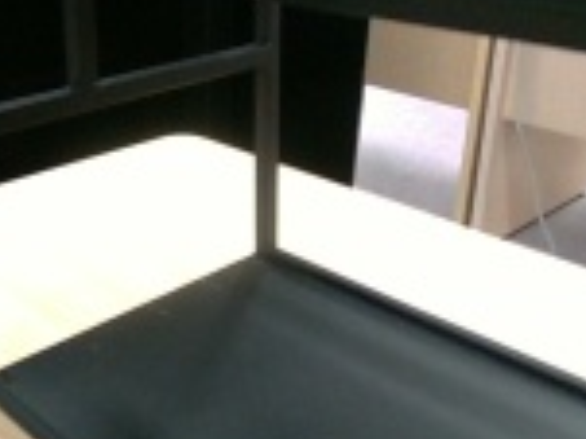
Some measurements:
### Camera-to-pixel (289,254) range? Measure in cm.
48.3

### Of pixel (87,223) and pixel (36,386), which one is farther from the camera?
pixel (87,223)

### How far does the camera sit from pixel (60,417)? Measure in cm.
35.4

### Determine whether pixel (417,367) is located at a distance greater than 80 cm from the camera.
no

